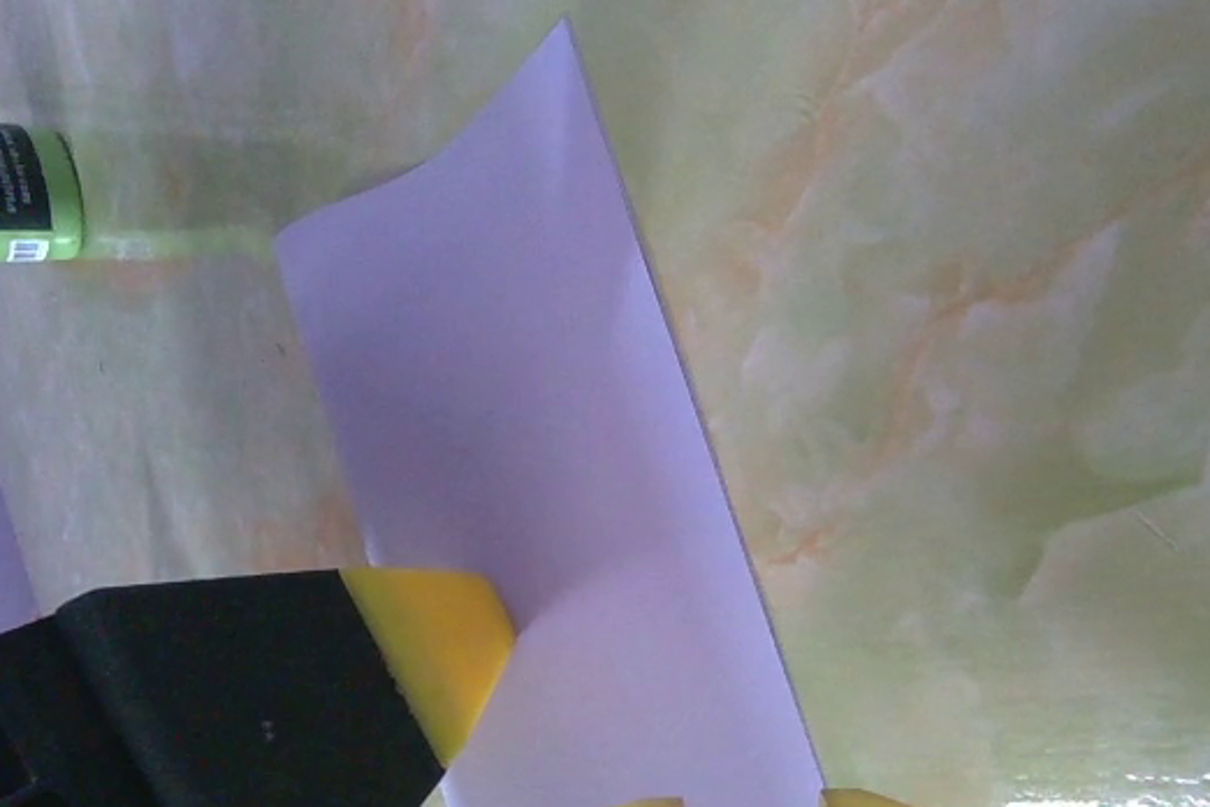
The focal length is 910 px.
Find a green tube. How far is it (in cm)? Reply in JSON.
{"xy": [24, 191], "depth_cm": 32.6}
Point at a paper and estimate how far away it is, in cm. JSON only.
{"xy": [520, 388], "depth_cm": 17.4}
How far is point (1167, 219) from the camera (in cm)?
9.3
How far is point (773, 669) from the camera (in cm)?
14.4
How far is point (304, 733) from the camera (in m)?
0.13
